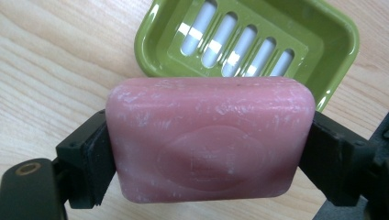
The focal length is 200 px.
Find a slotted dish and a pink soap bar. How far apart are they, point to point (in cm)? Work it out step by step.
Slotted dish: at (257, 38), depth ~ 14.6 cm
Pink soap bar: at (211, 138), depth ~ 6.7 cm
Difference across the image ~ 7.4 cm
Depth difference = 14.6 - 6.7 = 7.9 cm
Straight-line distance = sqrt(difference across the image**2 + depth difference**2) = sqrt(7.4**2 + 7.9**2) = 10.8 cm
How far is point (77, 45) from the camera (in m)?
0.143
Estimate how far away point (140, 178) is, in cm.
7.5
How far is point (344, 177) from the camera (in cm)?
6.3
